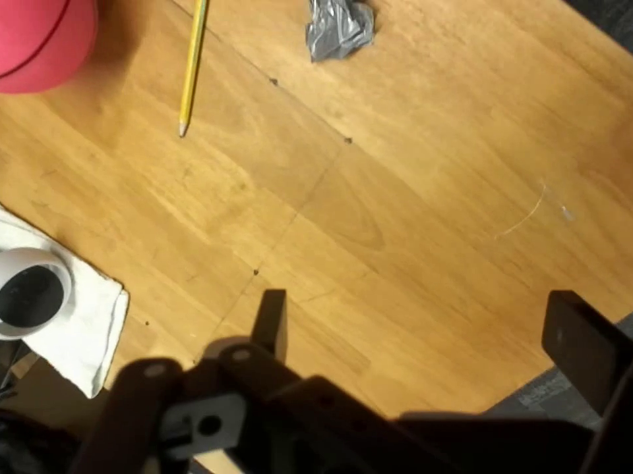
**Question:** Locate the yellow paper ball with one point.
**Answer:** I can't spot any yellow paper ball.

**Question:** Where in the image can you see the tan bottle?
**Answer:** No tan bottle in view, so I can't say.

